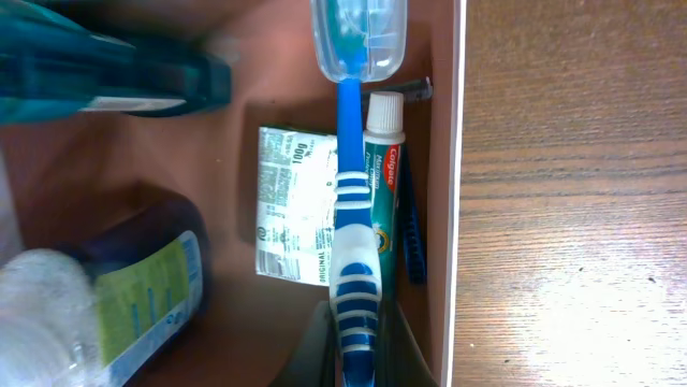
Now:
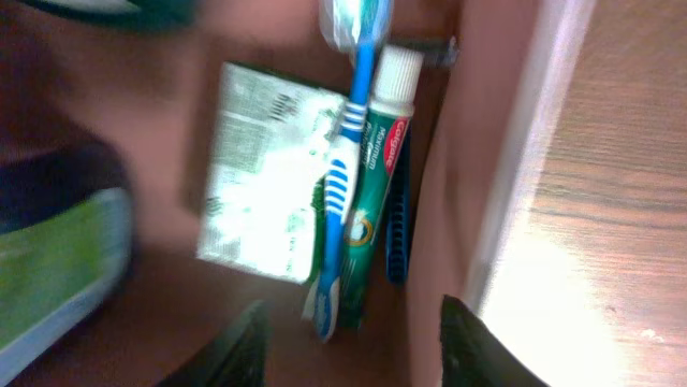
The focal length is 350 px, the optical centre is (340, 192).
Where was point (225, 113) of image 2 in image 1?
[263, 163]
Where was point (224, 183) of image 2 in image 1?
[268, 214]
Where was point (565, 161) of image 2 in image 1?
[560, 146]
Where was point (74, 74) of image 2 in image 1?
[154, 155]
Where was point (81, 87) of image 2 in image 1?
[160, 163]
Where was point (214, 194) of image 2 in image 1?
[262, 223]
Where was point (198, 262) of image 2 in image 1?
[260, 284]
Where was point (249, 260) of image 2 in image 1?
[295, 274]
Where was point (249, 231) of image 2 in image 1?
[291, 250]
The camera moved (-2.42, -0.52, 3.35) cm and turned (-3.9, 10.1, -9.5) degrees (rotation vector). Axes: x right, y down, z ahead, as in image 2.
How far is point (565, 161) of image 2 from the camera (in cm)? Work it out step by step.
In image 1: (560, 146)
Lens distortion: small
Without the rotation = (560, 146) rotated by (3.9, -10.1, 9.5) degrees = (489, 156)
Disparity in x = 489 - 565 = -76 px
Pixels from centre = 489 - 340 = 149 px
Depth = (focal length * move right - pixels from centre * move ahead) / disparity = (350 * (-2.42) - 149 * 3.35) / (-76) = (-847 - 499.15) / (-76) = -1346.15 / (-76) = 17.7 cm
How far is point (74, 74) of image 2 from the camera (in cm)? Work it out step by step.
In image 1: (154, 155)
Lens distortion: small
Without the rotation = (154, 155) rotated by (3.9, -10.1, 9.5) degrees = (75, 85)
Disparity in y = 85 - 74 = 11 px
Pixels from centre = 85 - 192 = -107 px
Depth = (focal length * move down - pixels from centre * move ahead) / disparity = (350 * (-0.52) - (-107) * 3.35) / 11 = (-182 - (-358.45)) / 11 = 176.45 / 11 = 16.0 cm
